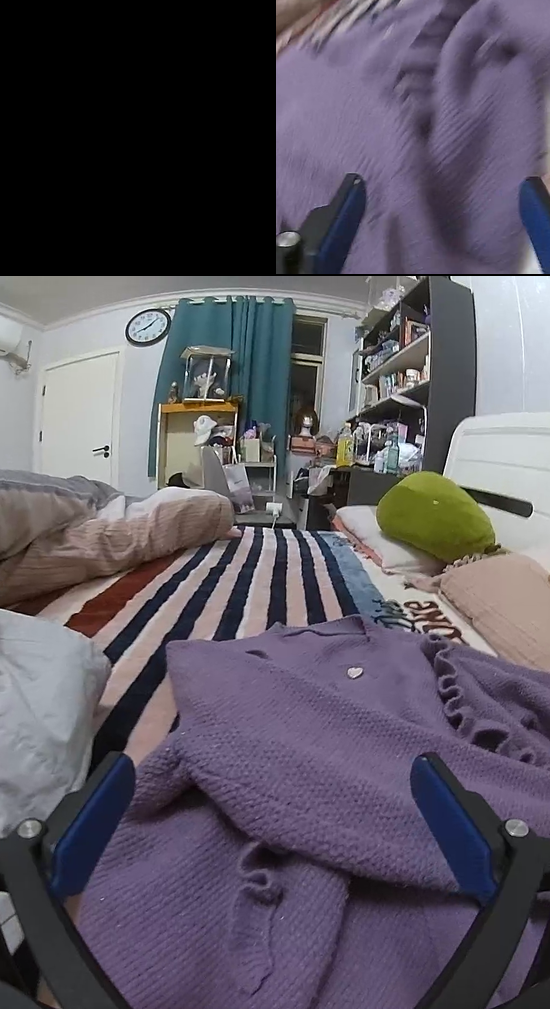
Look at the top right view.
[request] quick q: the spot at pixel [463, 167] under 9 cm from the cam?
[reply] Nope
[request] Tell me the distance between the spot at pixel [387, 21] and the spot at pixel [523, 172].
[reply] About 38.5 cm
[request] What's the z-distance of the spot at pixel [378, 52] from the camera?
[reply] About 36.2 cm
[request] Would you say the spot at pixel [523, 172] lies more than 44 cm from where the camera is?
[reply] Nope
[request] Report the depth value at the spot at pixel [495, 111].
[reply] About 22.0 cm
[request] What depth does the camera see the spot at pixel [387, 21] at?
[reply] About 47.8 cm
